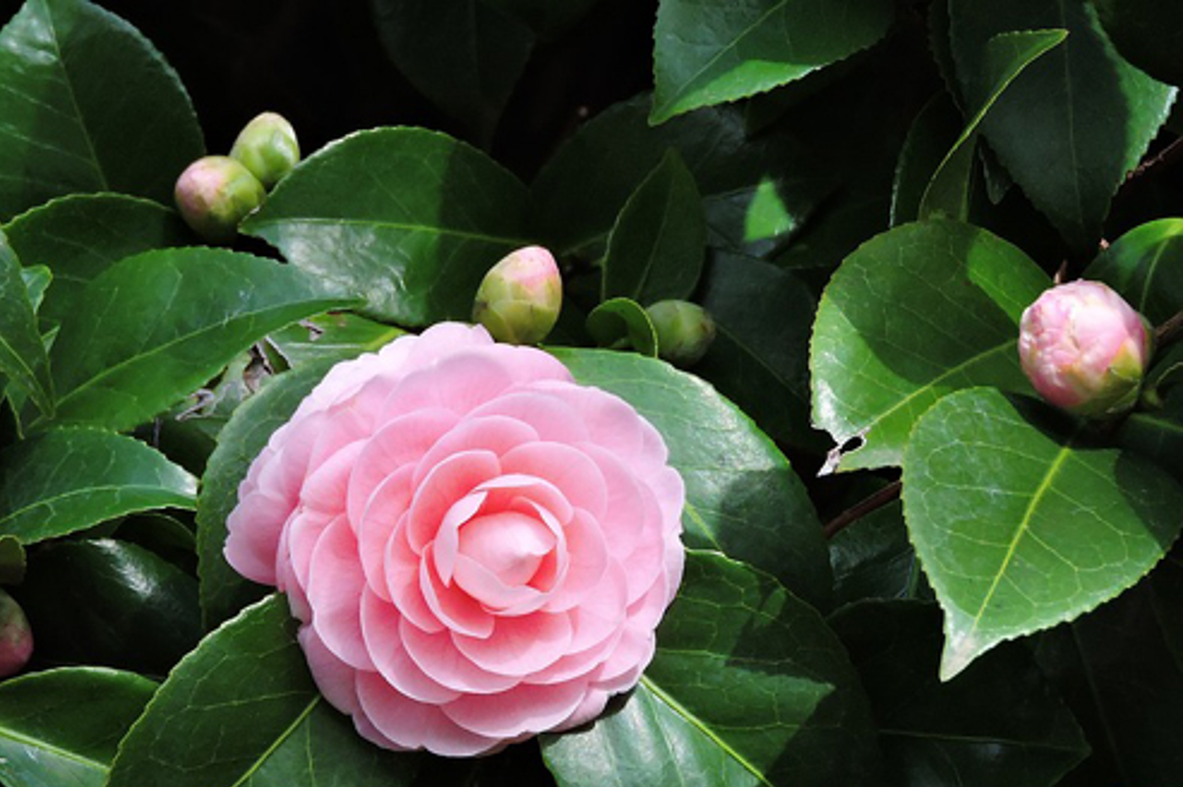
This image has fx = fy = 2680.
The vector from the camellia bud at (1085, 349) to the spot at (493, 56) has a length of 7.8 in.
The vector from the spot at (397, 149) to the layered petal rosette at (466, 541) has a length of 6.1 in.
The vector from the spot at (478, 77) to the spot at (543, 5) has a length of 2.1 in.
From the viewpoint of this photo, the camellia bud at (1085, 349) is 18.9 in away.
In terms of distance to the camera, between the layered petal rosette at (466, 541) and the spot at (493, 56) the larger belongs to the spot at (493, 56).
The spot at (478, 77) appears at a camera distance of 25.0 in.
